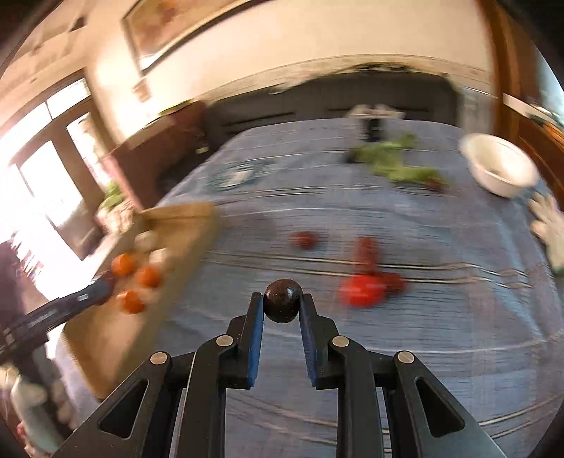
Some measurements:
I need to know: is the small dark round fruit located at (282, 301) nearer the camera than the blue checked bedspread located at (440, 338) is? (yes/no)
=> Yes.
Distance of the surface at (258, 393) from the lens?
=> Estimated at 5.8 inches.
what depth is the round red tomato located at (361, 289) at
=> Looks like 6.8 inches.
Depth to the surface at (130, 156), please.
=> About 45.1 inches.
